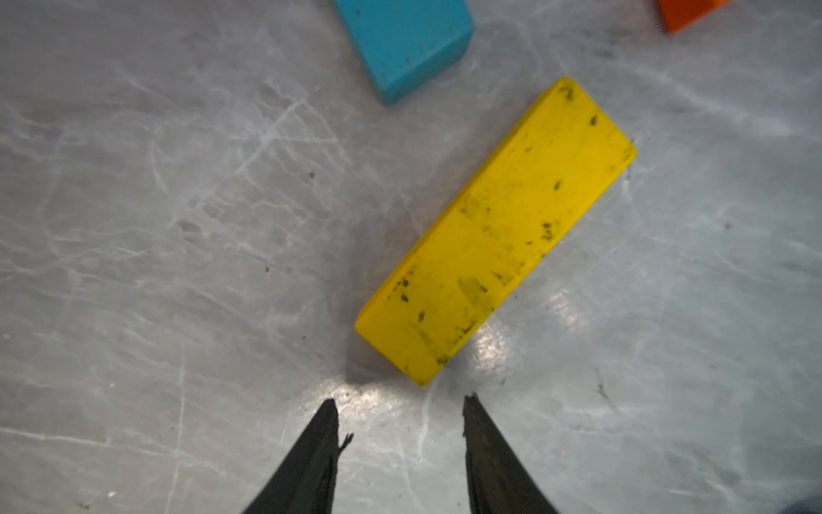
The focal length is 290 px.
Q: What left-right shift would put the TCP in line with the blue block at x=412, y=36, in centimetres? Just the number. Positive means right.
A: 0.2
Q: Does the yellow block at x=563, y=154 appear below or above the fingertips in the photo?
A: above
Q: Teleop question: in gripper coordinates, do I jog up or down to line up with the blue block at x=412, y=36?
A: up
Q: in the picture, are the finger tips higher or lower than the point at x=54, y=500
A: higher
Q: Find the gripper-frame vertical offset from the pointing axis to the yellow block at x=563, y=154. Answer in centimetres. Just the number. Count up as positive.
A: 7.4
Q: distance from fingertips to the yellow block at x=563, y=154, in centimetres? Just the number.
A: 9.0
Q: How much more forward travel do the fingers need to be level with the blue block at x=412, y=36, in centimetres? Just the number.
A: 2.9
